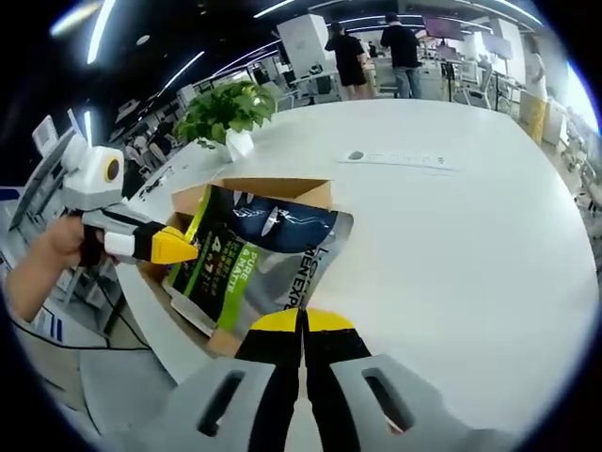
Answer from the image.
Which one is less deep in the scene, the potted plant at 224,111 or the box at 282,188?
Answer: the box
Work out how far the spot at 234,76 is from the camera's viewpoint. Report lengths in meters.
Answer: about 4.731 meters
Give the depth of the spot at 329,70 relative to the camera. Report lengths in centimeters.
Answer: about 288.2 centimeters
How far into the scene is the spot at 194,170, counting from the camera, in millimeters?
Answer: about 829 millimeters
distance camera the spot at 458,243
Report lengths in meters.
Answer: about 0.227 meters
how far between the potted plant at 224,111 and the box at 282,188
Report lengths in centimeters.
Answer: about 39.5 centimeters
